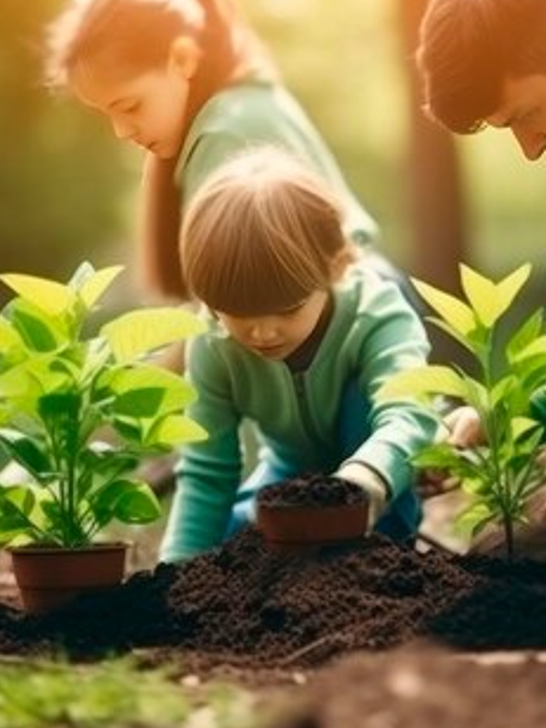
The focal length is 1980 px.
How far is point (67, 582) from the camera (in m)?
4.578
